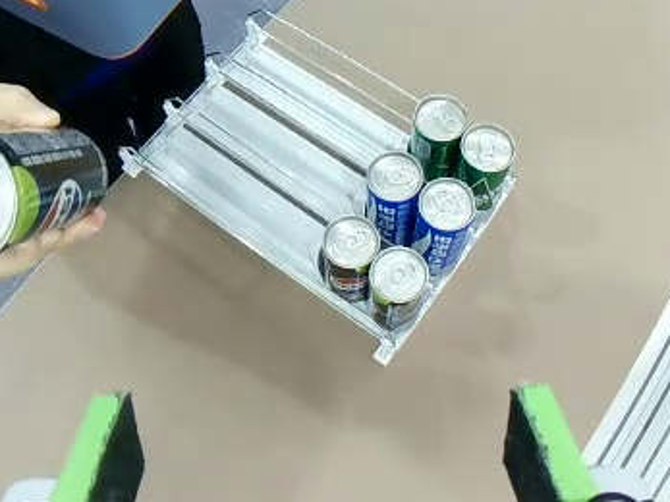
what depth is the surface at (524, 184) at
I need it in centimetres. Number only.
76.8
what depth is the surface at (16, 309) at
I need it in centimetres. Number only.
73.6
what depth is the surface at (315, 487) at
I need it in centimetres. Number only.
66.7
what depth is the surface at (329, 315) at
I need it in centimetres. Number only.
72.7
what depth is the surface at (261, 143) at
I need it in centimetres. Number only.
79.1
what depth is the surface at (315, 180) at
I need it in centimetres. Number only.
77.2
